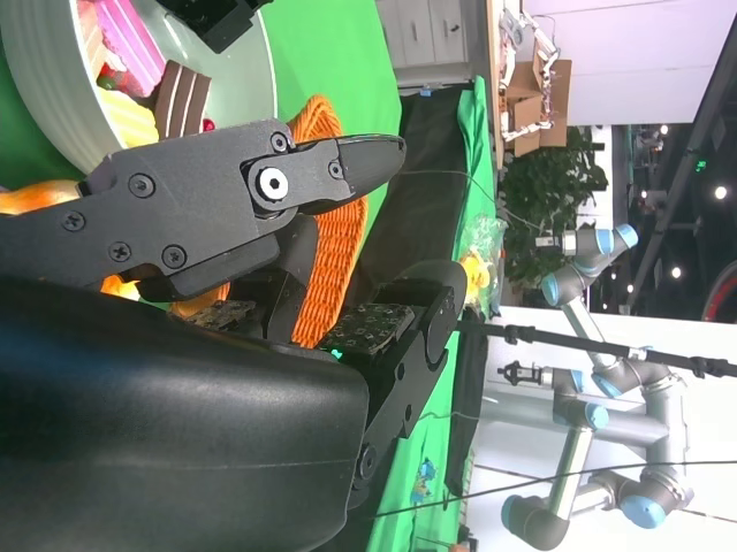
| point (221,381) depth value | 62 mm |
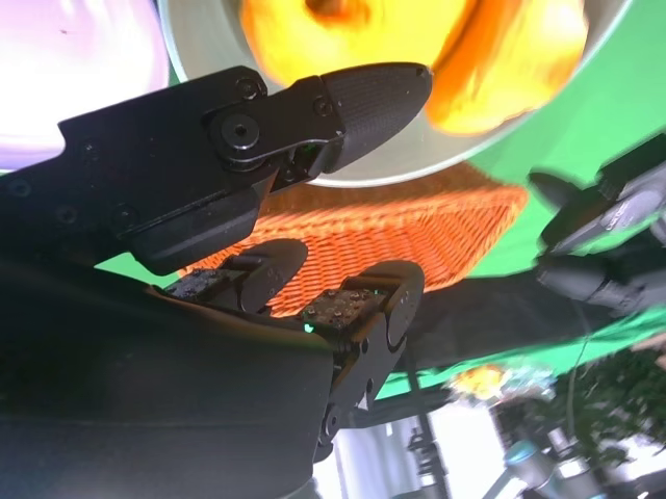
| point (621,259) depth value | 221 mm |
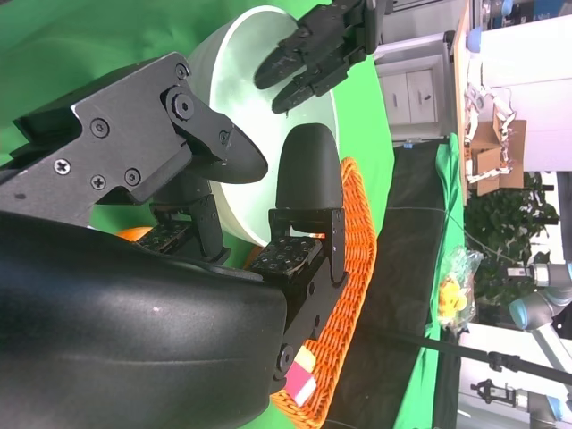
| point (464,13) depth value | 1789 mm |
